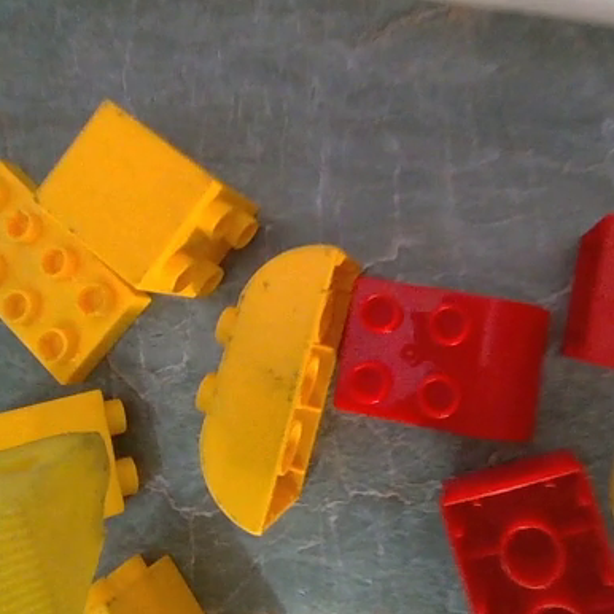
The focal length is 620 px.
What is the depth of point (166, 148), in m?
0.150
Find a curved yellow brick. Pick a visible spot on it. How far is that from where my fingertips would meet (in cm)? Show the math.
Where the fingertips would meet: at (362, 464), depth ~ 9.3 cm
Curved yellow brick: at (271, 392), depth ~ 13.6 cm
Ahead = object depth - fingertip depth = 13.6 - 9.3 = 4.3 cm
Right of the fingertips ~ -2.0 cm
Down from the fingertips ~ 0.0 cm
Straight-line distance = sqrt(ahead**2 + right**2 + down**2) = sqrt(4.3**2 + (-2.0)**2 + 0.0**2) = 4.7 cm
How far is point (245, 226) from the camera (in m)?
0.164
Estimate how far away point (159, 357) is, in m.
0.174
